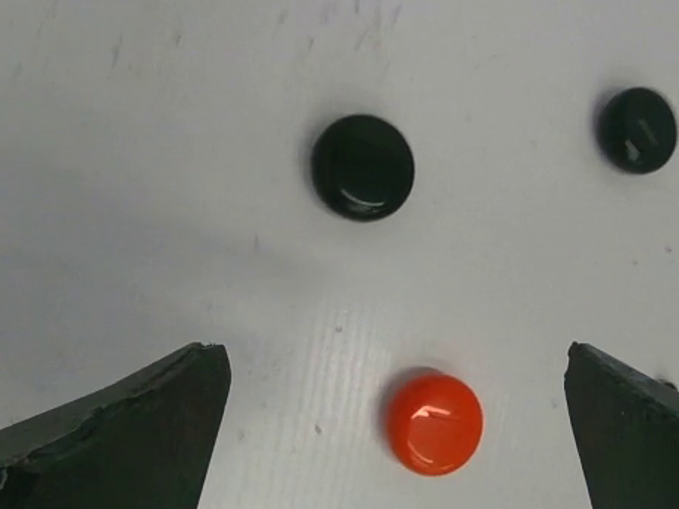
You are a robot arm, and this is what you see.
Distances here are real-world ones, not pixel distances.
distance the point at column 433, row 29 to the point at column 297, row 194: 4.4 inches
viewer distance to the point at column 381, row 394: 11.1 inches
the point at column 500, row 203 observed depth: 12.0 inches
